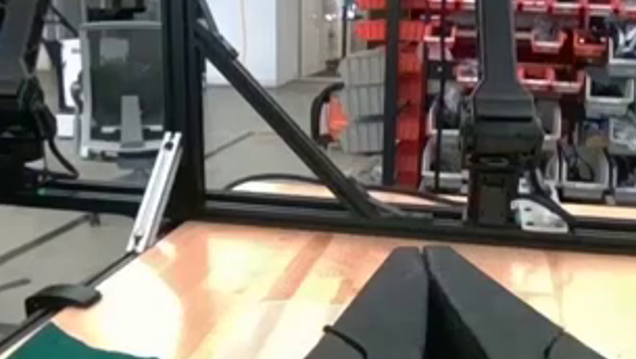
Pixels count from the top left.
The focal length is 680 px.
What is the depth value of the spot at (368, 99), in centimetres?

304.6 cm.

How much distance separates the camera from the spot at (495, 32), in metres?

About 0.743 m from the camera.

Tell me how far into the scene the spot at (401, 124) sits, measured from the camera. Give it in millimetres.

Approximately 2863 mm.

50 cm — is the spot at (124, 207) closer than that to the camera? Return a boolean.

False

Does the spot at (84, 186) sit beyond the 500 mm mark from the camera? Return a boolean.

True

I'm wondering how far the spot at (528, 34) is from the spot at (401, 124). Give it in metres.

The distance is about 0.712 m.

